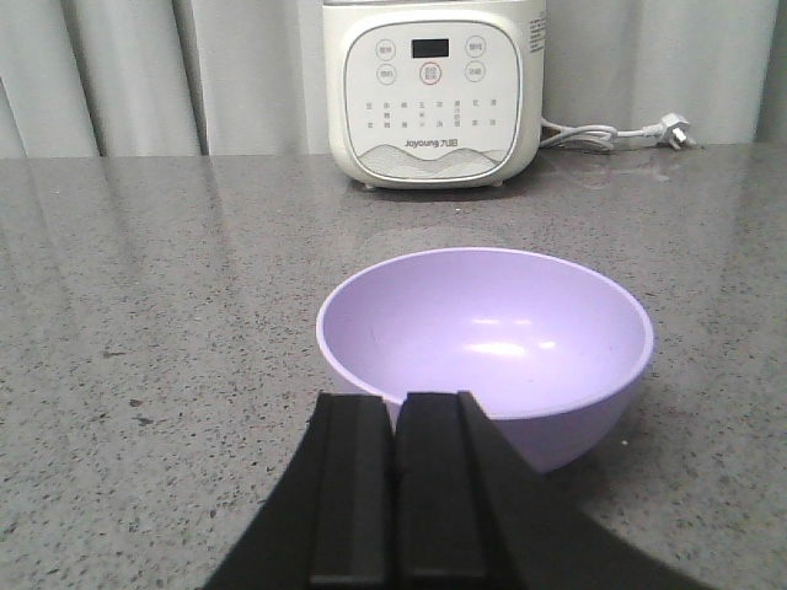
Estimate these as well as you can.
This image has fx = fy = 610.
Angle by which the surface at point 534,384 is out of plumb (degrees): 71
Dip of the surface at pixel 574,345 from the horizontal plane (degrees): 61
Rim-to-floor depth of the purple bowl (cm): 4.9
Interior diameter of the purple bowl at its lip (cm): 12.9
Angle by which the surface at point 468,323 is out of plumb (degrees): 41
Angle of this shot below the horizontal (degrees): 28
